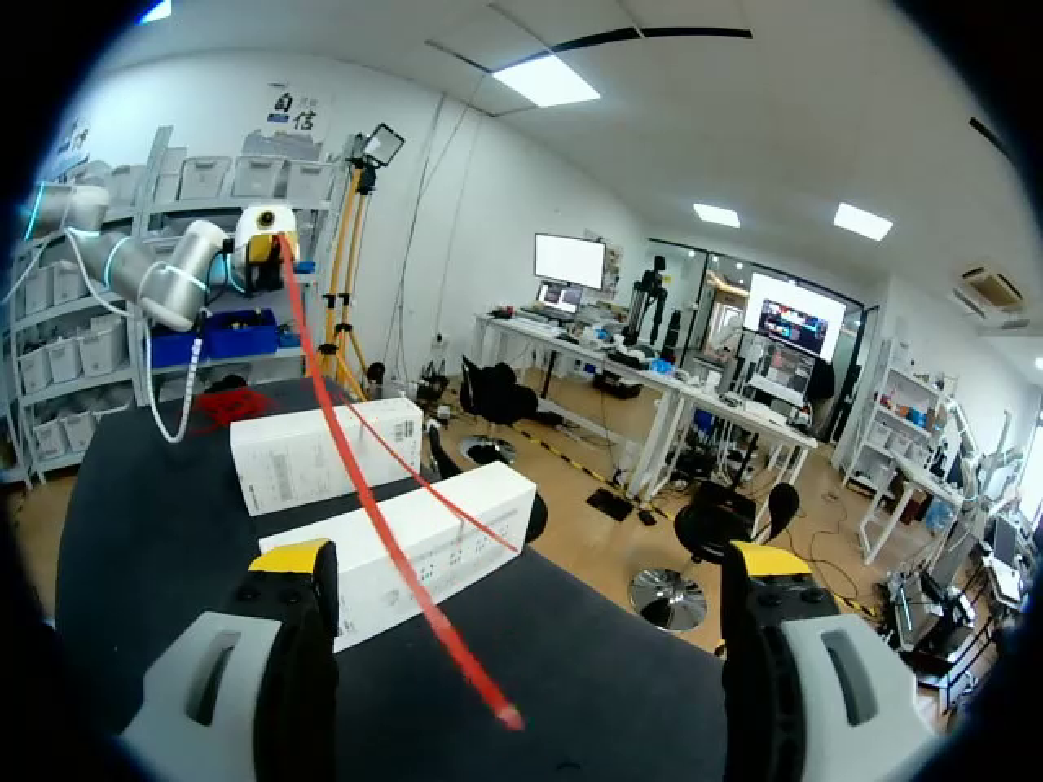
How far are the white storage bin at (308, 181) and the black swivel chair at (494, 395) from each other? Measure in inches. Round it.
65 inches.

